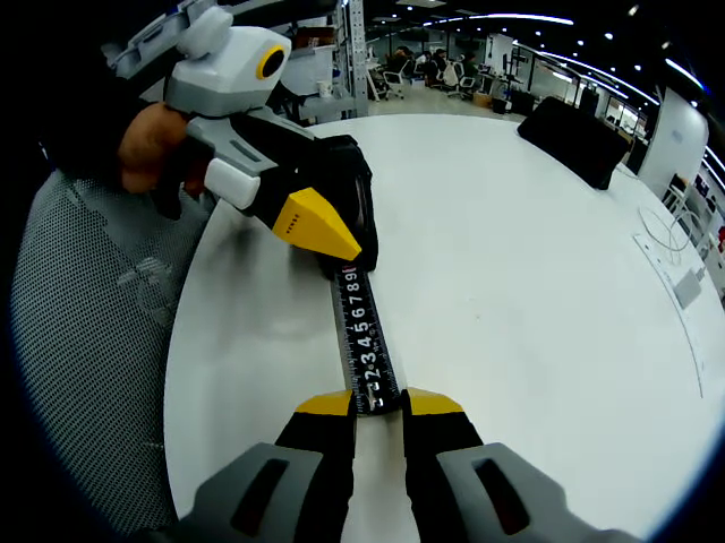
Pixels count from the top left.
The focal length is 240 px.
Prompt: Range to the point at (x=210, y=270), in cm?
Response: 18.9

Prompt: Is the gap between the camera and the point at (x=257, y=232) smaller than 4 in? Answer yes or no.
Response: No.

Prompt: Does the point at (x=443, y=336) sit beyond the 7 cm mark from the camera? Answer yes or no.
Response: Yes.

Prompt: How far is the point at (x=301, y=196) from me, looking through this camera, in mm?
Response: 121

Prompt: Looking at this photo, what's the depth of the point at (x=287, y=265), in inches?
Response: 7.3

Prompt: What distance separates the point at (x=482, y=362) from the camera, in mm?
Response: 130

